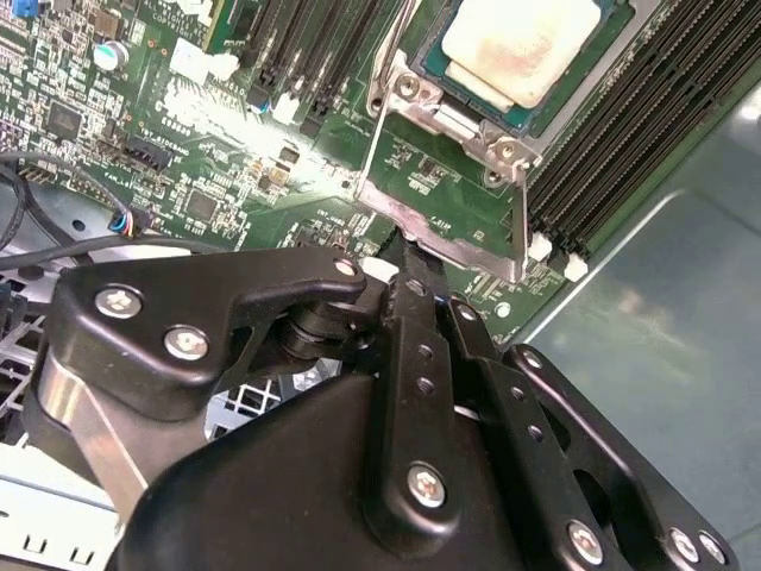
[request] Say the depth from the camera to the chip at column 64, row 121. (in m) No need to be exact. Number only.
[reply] 0.18
